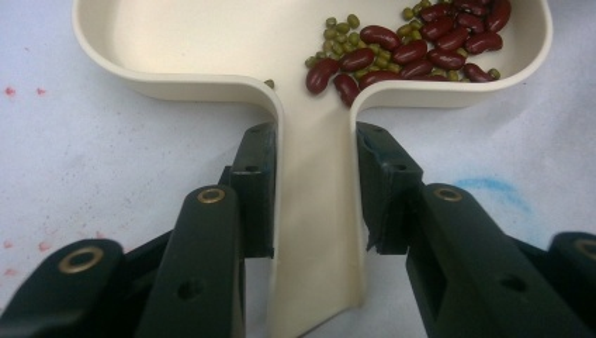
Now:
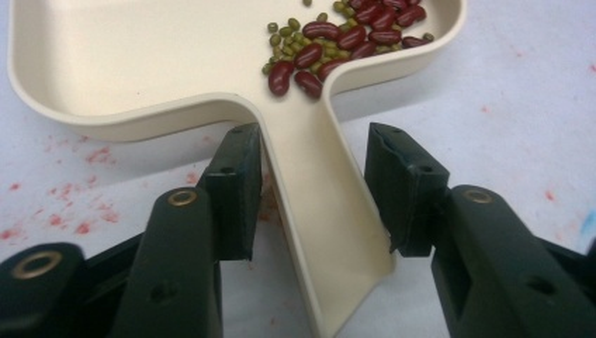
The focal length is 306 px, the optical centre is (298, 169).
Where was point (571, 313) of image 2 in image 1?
on the gripper
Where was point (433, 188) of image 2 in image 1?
on the gripper
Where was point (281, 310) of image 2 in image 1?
out of view
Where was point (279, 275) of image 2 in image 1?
out of view
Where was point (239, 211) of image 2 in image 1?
on the gripper
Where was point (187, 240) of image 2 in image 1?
on the gripper
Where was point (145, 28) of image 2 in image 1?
out of view
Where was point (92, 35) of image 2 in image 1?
out of view
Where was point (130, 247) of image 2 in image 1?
on the gripper
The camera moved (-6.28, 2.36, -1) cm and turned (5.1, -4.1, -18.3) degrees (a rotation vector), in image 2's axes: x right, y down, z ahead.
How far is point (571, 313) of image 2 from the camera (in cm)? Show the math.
Match in image 1: it moves with the camera, so can't triangulate
Depth by eye: about 4.2 cm
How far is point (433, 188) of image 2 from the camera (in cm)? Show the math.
Match in image 1: it moves with the camera, so can't triangulate
Depth by eye: about 7.2 cm
